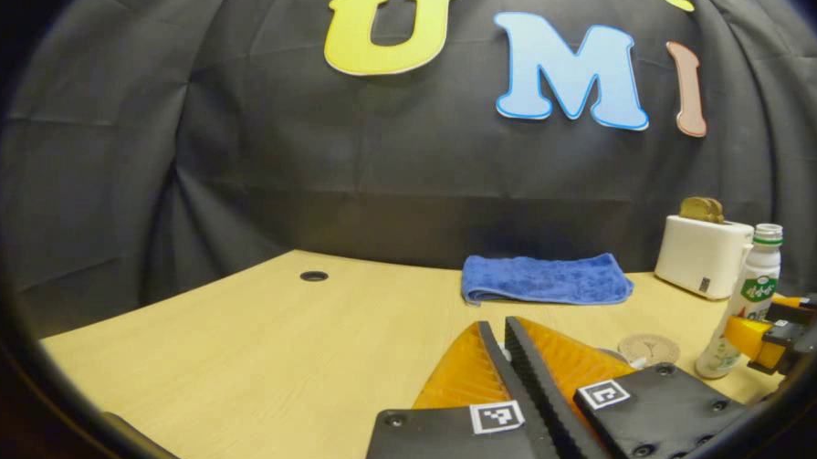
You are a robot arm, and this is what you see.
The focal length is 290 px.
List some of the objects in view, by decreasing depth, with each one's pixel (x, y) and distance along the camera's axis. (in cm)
1. blue letter M: [537, 50], 60.0 cm
2. blue towel: [600, 279], 48.9 cm

